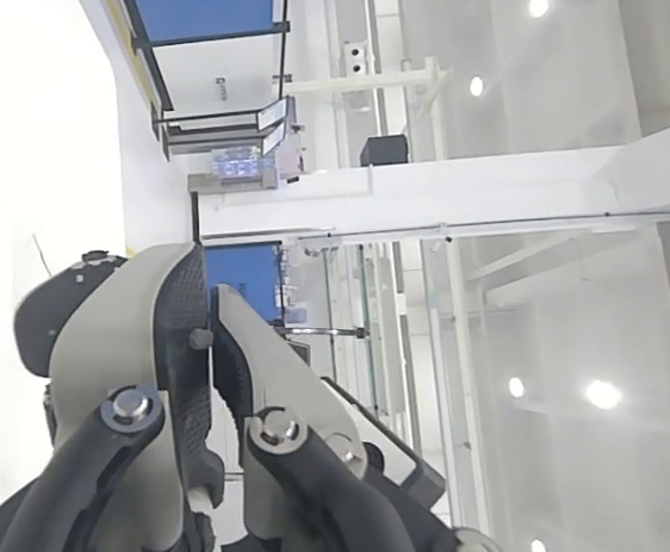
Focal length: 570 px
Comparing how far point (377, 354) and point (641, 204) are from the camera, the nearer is point (641, 204).
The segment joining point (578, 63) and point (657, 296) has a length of 5.2 feet.
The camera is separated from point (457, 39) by 16.3 feet.
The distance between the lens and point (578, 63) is 13.2 feet.
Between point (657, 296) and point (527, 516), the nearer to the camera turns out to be point (657, 296).
